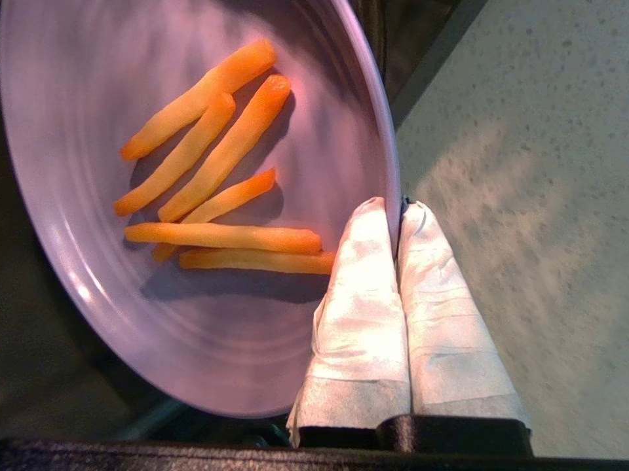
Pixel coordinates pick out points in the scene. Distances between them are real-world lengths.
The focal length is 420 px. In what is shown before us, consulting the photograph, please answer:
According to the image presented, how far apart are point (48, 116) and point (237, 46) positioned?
96 mm

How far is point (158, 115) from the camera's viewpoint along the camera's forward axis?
18.1 cm

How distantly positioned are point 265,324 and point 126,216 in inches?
3.31

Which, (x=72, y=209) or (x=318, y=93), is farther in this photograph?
(x=72, y=209)

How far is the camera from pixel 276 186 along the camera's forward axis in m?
0.17

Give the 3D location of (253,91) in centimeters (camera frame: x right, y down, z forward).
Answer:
(-2.3, -5.6, 16.5)

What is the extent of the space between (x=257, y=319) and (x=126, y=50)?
0.13 meters

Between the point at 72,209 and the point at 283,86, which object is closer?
the point at 283,86

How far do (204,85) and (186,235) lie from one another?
2.38 inches

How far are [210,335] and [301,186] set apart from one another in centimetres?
8.1

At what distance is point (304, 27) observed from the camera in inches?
5.61

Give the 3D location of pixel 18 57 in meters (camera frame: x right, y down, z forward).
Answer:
(-0.120, -0.073, 0.182)

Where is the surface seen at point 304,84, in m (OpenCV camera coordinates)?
(-0.003, -0.054, 0.151)

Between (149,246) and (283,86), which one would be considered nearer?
(283,86)

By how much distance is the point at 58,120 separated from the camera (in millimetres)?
198

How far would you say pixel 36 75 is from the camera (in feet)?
0.61

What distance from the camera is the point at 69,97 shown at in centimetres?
19.4

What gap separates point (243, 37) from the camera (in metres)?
0.16

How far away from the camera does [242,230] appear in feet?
0.57

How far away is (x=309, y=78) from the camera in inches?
5.86

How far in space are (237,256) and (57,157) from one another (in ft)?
0.33
